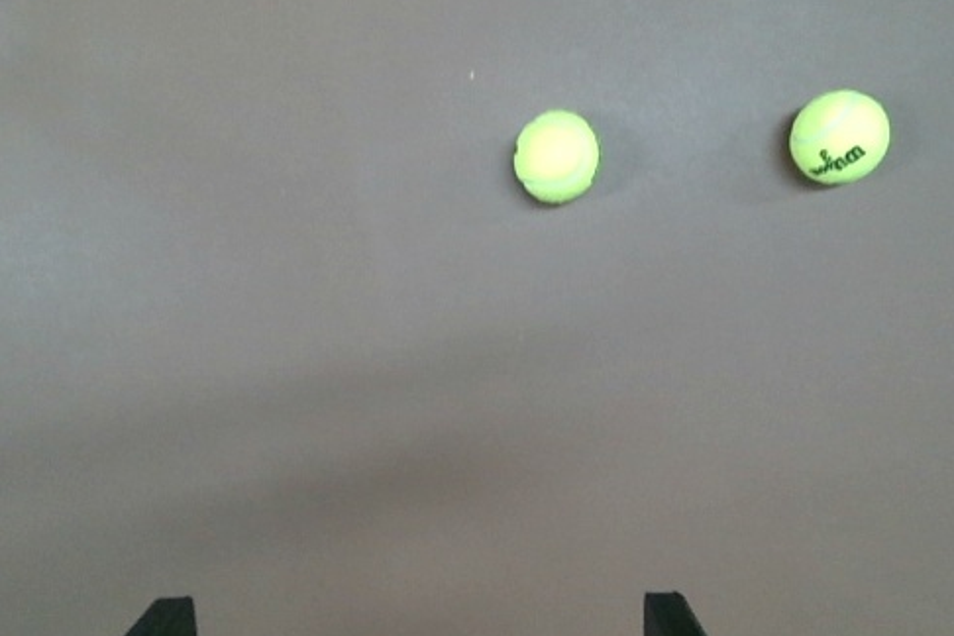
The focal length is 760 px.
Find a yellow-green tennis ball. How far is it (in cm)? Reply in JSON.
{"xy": [841, 136], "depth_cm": 55.1}
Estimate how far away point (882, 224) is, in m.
0.61
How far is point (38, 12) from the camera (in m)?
0.63
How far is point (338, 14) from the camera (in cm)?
61.3
